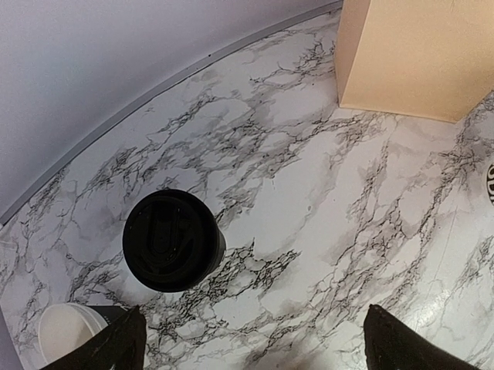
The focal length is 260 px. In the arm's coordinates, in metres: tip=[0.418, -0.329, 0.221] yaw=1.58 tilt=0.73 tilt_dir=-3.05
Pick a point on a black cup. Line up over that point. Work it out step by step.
Black cup: pixel (174, 240)
Spot straight below the gripper: (268, 287)
Gap right in the image ≈ -0.071 m
Gap up in the image ≈ 0.045 m
Image right, in the arm's axes = (cos(yaw), sin(yaw)) = (cos(1.58), sin(1.58)) = (-0.009, 1.000)
Image up, in the arm's axes = (-sin(yaw), cos(yaw)) = (-1.000, -0.009)
Move = gap right · image right + gap up · image up = -0.071 · (-0.009, 1.000) + 0.045 · (-1.000, -0.009) = (-0.044, -0.071) m
New position = tip + move = (0.418, -0.329) + (-0.044, -0.071) = (0.374, -0.400) m
Distance to move = √((-0.044)² + (-0.071)²) = 0.084 m
Lined up before moving (within 0.02 m)? 0.084 ≥ 0.02, so no
